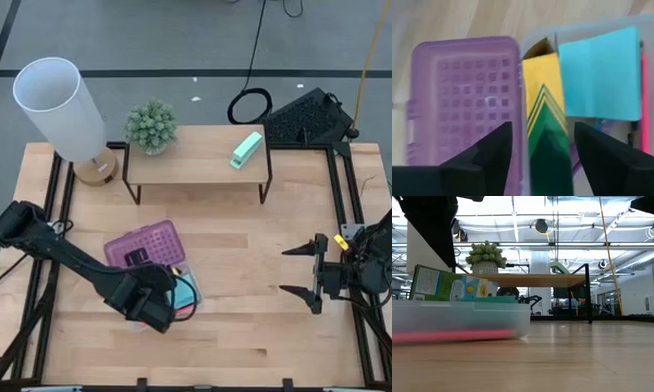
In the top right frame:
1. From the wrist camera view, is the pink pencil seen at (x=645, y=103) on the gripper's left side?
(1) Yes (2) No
(2) No
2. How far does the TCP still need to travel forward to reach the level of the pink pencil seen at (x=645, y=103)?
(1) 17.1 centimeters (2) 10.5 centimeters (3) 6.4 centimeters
(3) 6.4 centimeters
